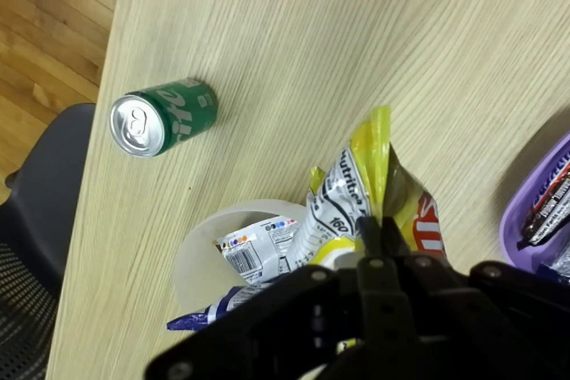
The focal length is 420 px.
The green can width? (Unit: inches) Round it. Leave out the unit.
2
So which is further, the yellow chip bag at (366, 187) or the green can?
green can
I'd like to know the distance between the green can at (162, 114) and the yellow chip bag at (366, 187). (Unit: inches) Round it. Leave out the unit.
9
